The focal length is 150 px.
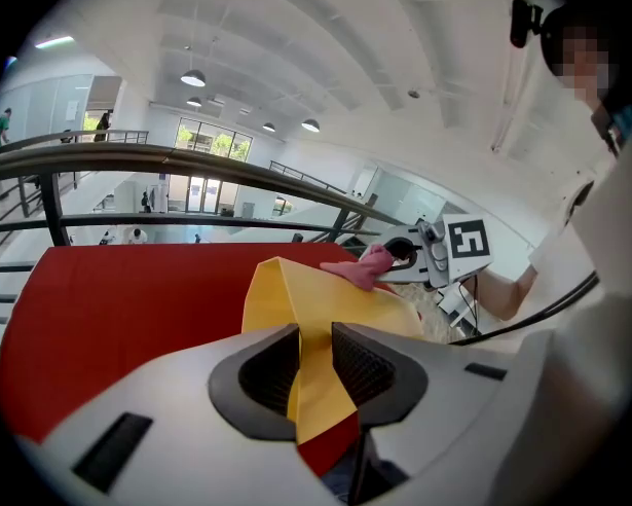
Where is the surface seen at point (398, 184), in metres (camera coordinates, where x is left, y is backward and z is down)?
(-2.713, -4.520, -2.241)

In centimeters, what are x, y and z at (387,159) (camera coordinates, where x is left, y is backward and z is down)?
(-193.3, -356.4, -248.2)

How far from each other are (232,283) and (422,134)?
4.554m

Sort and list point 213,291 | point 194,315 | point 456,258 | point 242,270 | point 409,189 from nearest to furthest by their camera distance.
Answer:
point 456,258 → point 194,315 → point 213,291 → point 242,270 → point 409,189

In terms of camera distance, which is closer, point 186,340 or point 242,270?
point 186,340

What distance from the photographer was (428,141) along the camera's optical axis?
2670mm

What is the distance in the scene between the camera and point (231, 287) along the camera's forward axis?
0.886 feet

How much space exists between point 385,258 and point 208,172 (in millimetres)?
548

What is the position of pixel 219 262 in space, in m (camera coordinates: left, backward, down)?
(0.209, -0.305, 0.022)

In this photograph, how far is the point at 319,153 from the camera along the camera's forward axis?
4.988 metres

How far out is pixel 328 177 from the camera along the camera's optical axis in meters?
4.992

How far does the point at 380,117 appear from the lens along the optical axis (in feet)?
10.165

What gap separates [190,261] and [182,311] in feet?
0.389

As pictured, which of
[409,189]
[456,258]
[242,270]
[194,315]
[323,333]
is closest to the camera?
[323,333]

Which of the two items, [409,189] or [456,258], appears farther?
[409,189]

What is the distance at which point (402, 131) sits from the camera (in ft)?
9.627

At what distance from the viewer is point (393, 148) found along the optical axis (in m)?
3.341

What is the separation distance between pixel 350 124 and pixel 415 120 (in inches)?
74.18

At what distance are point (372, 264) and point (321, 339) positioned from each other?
0.113m

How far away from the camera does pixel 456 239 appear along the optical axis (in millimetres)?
145

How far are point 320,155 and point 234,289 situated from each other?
5.904 m

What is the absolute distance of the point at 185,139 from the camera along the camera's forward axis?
3.539 meters

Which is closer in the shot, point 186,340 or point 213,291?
point 186,340
